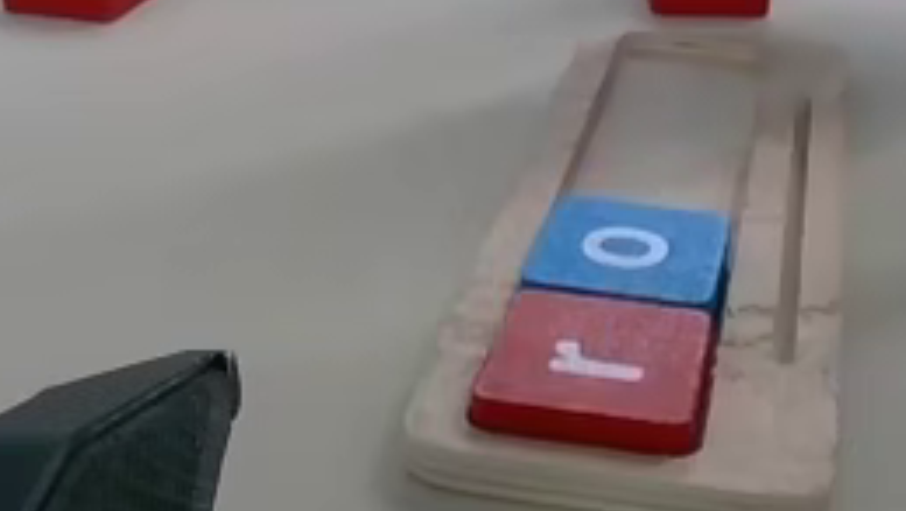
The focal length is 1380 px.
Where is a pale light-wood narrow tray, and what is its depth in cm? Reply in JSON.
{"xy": [764, 474], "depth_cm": 18.5}
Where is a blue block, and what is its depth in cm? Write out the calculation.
Location: (610, 246)
Edges: (536, 238), (724, 262)
Span in pixels = √((724 - 536)² + (262 - 238)²) = 190 px
Actual span ≈ 3.1 cm
Depth = focal length × actual span / span in pixels = 1380 × 3.1 / 190 = 22.5 cm
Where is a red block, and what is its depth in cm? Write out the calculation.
Location: (585, 369)
Edges: (491, 357), (709, 386)
Span in pixels = √((709 - 491)² + (386 - 357)²) = 220 px
Actual span ≈ 3.2 cm
Depth = focal length × actual span / span in pixels = 1380 × 3.2 / 220 = 20.1 cm
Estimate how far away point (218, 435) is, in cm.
10.5
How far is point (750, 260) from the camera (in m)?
0.232
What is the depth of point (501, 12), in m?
0.358
